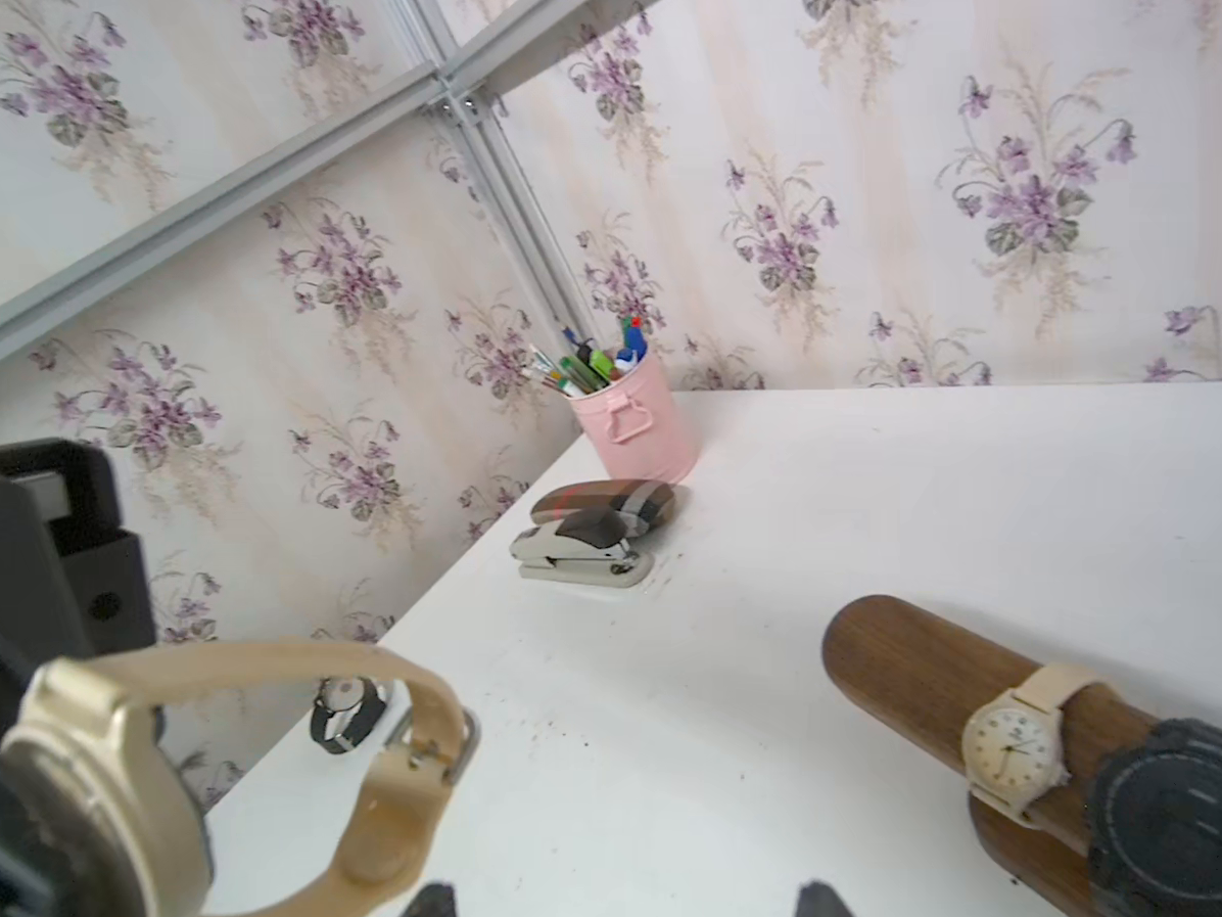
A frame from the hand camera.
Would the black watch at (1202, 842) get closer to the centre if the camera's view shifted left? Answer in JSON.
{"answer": "no"}

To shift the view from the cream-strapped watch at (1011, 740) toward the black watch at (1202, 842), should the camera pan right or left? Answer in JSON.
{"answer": "right"}

